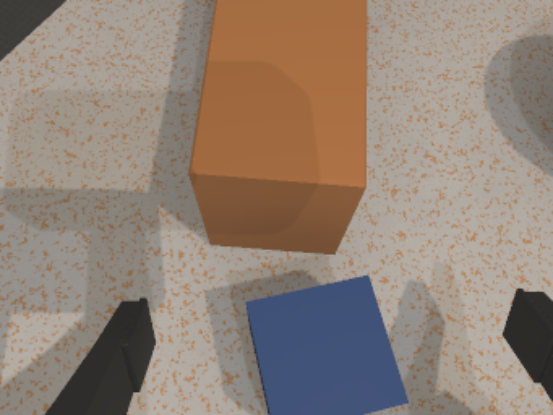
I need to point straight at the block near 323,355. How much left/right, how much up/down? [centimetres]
left by 0.3 / down by 0.4
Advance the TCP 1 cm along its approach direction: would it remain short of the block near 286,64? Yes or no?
Yes
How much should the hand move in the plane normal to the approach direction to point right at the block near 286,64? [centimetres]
left by 1.1 / up by 5.6
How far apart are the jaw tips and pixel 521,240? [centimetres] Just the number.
8.5
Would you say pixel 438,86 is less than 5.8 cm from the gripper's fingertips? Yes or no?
No
